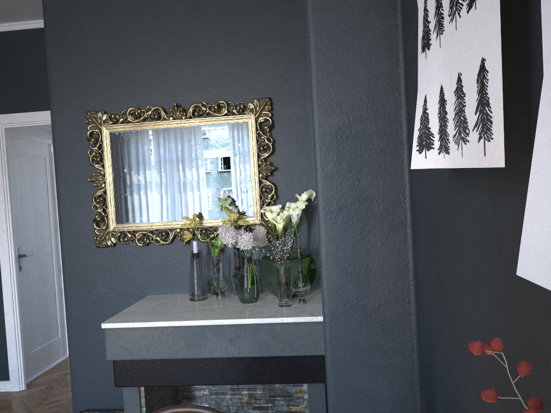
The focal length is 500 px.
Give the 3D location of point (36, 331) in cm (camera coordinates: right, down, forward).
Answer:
(-216, 113, 449)

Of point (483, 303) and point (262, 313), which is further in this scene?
point (262, 313)

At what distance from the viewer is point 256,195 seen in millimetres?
2717

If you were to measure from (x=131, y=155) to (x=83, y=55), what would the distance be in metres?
0.63

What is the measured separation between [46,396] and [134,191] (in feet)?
7.31

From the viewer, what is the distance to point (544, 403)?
659mm

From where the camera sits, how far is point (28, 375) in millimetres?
4318

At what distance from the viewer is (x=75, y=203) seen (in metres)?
2.85

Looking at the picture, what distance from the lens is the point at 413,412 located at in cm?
161

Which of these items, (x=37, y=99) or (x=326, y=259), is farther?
(x=37, y=99)

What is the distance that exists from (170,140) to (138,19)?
69cm

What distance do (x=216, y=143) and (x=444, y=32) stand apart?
2112 millimetres

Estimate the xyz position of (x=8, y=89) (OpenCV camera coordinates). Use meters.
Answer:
(-2.17, -0.95, 4.07)

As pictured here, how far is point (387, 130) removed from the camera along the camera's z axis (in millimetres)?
1595

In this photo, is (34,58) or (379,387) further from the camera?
(34,58)

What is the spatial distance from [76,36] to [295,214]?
166 centimetres

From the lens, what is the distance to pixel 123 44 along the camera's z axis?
280cm

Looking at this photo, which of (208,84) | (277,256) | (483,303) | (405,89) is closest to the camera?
(483,303)

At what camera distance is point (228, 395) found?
2753mm

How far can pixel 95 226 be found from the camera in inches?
110

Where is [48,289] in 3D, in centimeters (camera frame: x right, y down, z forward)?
(-216, 79, 473)

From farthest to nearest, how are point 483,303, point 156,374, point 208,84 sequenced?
1. point 208,84
2. point 156,374
3. point 483,303

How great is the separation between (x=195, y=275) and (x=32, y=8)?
260 cm
